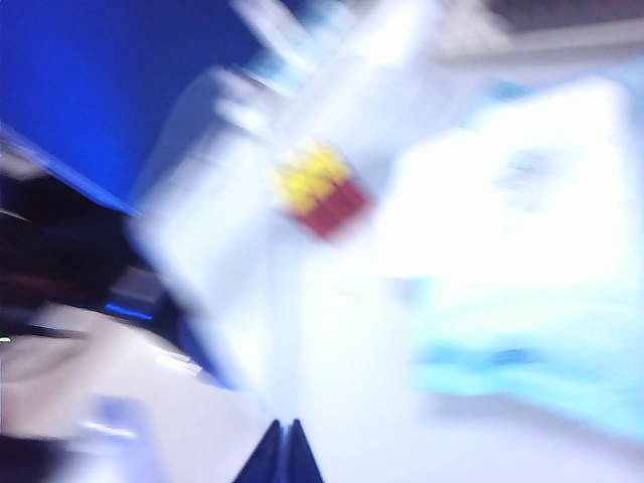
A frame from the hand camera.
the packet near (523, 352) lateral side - right
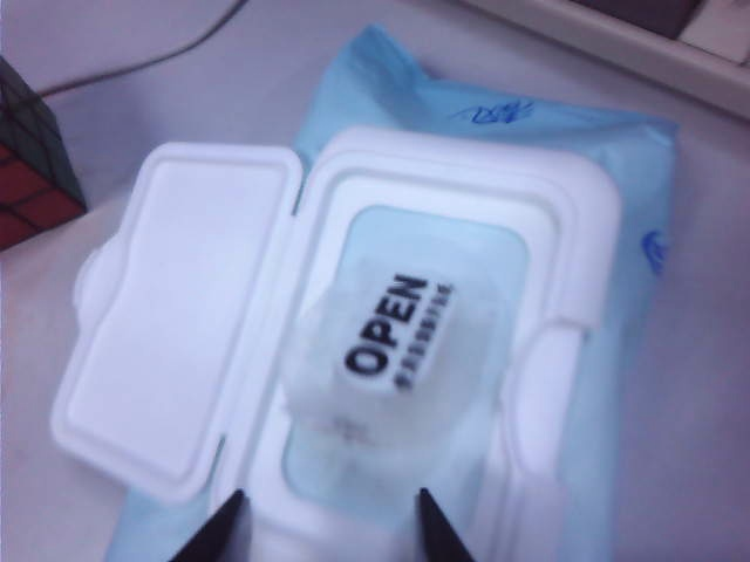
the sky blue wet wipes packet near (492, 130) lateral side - right
